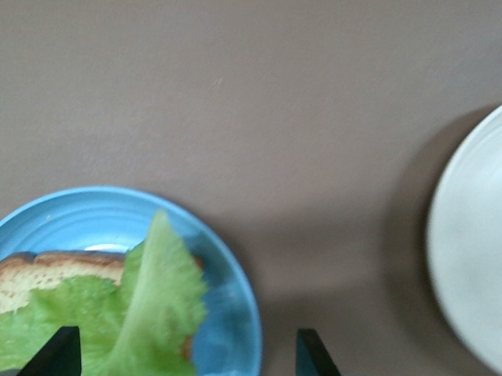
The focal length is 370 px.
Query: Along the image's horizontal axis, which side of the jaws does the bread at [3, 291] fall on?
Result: left
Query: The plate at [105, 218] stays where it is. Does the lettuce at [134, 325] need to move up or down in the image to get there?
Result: up
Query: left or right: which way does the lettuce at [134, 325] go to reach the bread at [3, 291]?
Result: left
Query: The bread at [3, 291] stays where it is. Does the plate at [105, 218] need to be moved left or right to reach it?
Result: left
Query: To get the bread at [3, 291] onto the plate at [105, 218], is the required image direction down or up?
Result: up
